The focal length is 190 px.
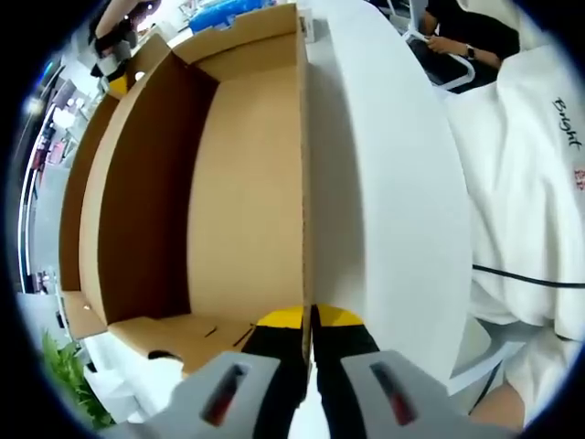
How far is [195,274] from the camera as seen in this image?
0.162 meters

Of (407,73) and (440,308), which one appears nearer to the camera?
(440,308)

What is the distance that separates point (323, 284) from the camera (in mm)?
146

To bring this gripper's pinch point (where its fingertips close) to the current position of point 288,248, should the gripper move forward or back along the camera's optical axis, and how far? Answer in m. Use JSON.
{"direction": "forward", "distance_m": 0.028}

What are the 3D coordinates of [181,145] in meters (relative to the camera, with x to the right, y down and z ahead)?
(-0.141, -0.086, 0.173)

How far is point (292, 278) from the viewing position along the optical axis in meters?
0.149

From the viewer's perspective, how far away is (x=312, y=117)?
167mm

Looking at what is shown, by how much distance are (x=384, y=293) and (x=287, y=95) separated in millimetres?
211

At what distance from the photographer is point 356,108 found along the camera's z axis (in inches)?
6.37

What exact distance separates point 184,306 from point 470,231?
0.292 metres

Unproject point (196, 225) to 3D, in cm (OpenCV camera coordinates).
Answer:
(-10.8, 0.4, 16.9)

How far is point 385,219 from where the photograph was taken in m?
0.145

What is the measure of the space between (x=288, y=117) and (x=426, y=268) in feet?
0.610

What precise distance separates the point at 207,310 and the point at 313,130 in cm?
19.9

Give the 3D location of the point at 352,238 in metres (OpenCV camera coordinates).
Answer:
(0.036, 0.013, 0.148)

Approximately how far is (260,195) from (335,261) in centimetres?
8.4

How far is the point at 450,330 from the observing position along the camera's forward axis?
0.121 m

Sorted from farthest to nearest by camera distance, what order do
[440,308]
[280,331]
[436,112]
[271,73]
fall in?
1. [271,73]
2. [436,112]
3. [440,308]
4. [280,331]

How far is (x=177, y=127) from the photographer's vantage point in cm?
16.5

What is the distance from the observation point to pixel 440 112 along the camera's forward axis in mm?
148

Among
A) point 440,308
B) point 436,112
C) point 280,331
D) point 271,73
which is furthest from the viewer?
point 271,73

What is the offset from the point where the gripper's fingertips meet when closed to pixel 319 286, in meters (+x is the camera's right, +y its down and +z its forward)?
(0.013, 0.001, 0.022)

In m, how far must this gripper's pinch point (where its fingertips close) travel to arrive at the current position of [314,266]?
0.031

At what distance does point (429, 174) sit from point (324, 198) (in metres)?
0.099

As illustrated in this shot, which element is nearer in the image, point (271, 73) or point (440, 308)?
point (440, 308)

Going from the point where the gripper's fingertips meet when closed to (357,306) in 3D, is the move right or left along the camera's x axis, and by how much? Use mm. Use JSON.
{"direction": "right", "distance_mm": 44}

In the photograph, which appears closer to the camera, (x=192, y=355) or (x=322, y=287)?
(x=192, y=355)
